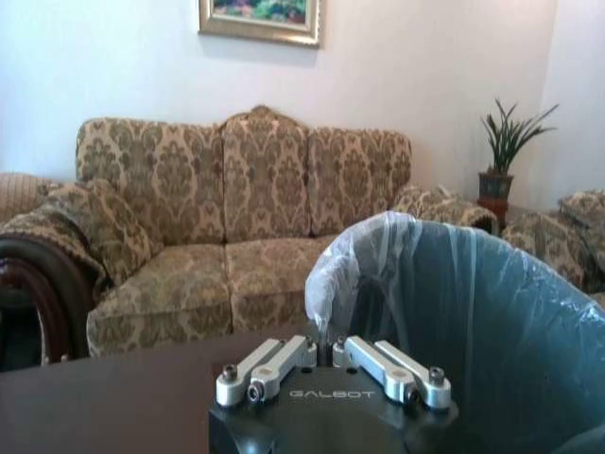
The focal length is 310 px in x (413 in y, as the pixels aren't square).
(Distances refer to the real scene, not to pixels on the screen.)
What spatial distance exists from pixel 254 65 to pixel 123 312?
1.457m

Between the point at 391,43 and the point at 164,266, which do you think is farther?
the point at 391,43

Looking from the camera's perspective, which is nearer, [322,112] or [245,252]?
[245,252]

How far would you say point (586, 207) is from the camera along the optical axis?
148.3 centimetres

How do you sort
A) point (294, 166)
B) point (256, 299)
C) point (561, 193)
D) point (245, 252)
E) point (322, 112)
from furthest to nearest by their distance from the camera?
point (561, 193), point (322, 112), point (294, 166), point (245, 252), point (256, 299)

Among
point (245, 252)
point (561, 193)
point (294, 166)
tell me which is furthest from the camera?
point (561, 193)

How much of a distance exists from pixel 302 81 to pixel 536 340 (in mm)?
2140

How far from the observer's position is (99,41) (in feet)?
5.977

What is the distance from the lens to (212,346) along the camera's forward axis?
930 millimetres

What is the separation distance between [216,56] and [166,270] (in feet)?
3.828

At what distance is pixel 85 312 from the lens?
1205mm

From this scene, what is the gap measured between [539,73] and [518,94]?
0.269m

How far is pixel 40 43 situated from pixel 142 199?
89.2 cm

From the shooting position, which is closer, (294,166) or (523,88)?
(294,166)

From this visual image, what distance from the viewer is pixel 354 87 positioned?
2.332m

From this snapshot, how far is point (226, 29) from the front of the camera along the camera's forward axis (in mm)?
2008

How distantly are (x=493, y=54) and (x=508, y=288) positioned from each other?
300.5 cm

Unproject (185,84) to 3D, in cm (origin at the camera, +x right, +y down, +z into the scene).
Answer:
(-78.1, -69.3, 199.7)

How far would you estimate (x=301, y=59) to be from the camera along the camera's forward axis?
2190 millimetres

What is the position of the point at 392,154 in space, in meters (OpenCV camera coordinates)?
(0.609, -0.379, 2.153)

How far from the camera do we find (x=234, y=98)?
82.73 inches

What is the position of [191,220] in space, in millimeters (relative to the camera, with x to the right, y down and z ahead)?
(-664, -26, 1782)

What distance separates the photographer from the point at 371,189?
210.3cm
